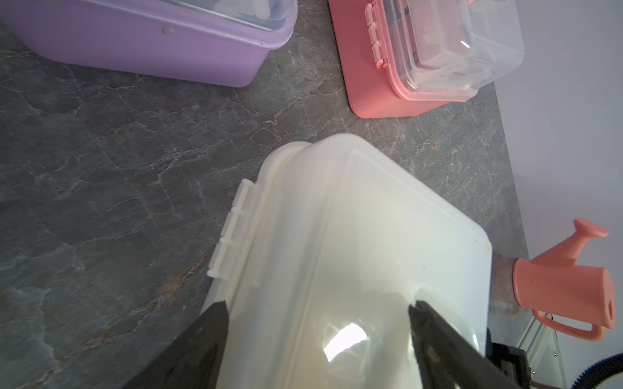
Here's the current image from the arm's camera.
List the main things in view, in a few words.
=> Whitish lid, purple container, pinkish-red container, red watering can, gripper fingers
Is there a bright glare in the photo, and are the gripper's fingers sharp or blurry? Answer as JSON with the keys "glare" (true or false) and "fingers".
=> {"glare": true, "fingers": "blurry"}
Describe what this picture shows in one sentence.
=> A gripper's dark fingers are close to a large whitish plastic lid on a dark, veined surface, with other plastic containers and a toy-like watering can around it.
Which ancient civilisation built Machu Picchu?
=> Machu Picchu was built by the Inca in the fifteenth century.
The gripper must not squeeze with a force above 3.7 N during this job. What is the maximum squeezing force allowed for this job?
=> 3.7 N
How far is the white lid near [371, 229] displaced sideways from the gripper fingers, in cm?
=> right: 2.5
